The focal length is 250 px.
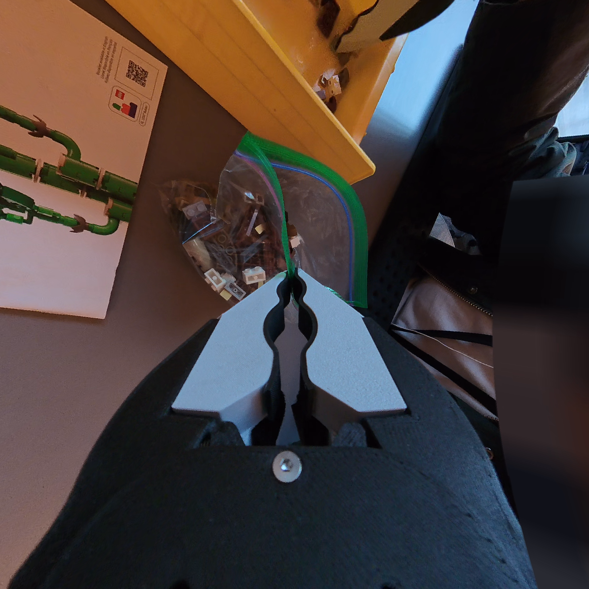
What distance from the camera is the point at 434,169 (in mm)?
375

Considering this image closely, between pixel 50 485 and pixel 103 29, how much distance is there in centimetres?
33.3

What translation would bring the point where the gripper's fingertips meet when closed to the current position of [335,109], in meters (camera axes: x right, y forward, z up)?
(0.045, 0.113, 0.184)

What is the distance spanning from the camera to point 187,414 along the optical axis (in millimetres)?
64

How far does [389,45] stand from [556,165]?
0.814ft

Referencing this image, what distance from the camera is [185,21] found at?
0.144 m

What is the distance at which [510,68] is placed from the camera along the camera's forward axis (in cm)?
24.8

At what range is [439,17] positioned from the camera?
1.119 ft

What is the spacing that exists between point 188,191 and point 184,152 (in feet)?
0.133

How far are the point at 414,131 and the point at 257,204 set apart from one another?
0.327 meters

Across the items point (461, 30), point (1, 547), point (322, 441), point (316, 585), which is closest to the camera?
point (316, 585)

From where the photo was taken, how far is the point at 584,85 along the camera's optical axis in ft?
7.441

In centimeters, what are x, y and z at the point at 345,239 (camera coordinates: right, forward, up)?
(3.6, 17.4, 3.8)

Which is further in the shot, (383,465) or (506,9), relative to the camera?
(506,9)

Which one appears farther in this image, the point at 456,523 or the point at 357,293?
the point at 357,293

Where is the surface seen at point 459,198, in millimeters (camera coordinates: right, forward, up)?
(245, 366, 142)

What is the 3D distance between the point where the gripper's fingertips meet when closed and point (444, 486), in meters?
0.120

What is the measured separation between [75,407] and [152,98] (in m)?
0.244

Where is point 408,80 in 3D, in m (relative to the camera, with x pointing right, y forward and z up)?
(0.153, 0.332, 0.287)

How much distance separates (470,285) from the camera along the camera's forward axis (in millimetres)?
358

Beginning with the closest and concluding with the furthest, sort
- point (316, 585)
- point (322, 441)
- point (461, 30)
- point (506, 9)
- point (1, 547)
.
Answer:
point (316, 585), point (1, 547), point (506, 9), point (322, 441), point (461, 30)

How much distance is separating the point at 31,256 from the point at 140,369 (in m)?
0.111

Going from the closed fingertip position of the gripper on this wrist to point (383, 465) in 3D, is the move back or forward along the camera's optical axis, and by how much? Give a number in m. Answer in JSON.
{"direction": "back", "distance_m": 0.103}

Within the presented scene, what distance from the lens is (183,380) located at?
7.2cm

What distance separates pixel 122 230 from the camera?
0.189 meters

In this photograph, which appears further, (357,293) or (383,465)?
(357,293)

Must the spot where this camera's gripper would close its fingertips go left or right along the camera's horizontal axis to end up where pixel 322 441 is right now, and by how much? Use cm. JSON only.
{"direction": "right", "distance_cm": 3.9}
